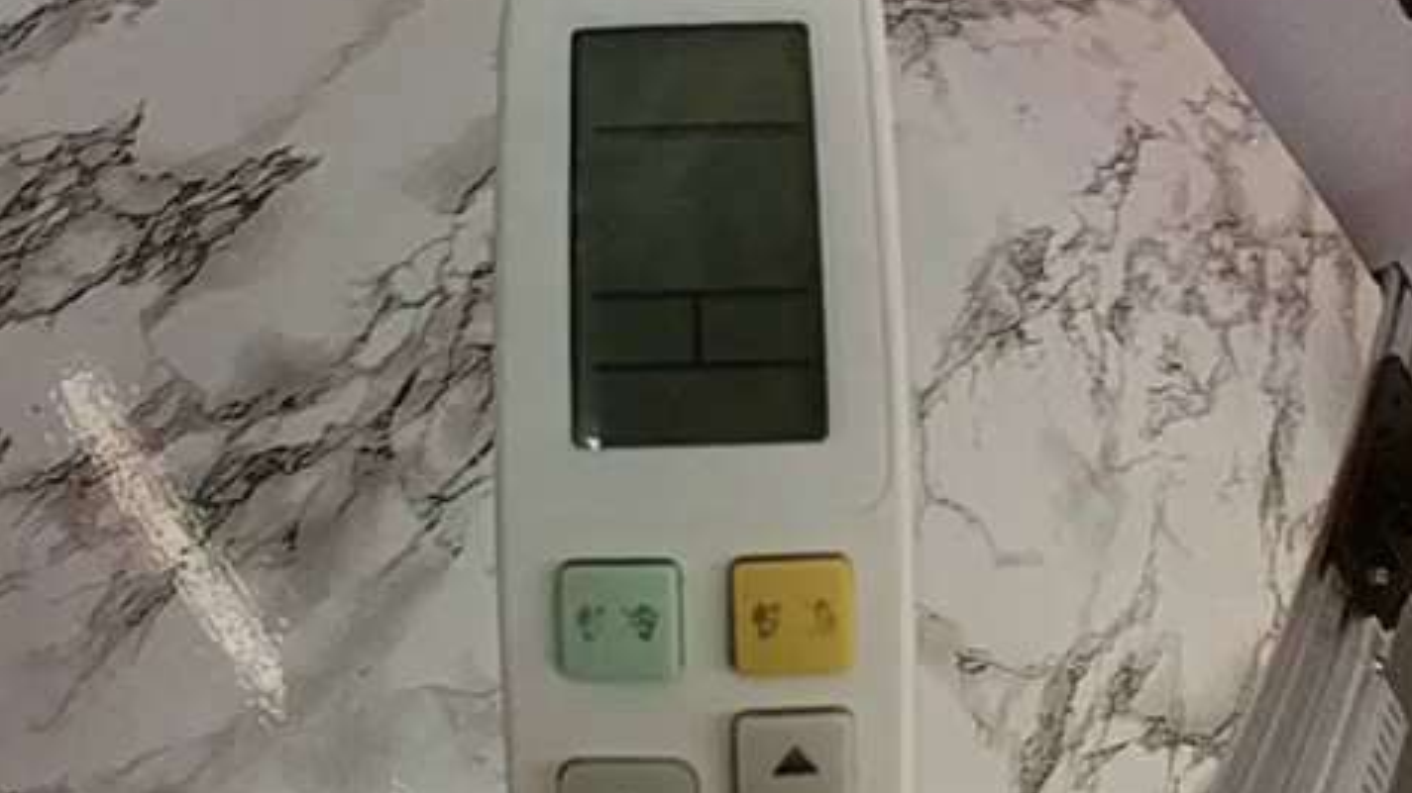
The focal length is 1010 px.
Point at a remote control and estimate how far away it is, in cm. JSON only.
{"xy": [703, 408], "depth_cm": 7.9}
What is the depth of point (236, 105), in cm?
27.7
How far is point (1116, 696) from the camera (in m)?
0.340
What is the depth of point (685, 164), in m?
0.082
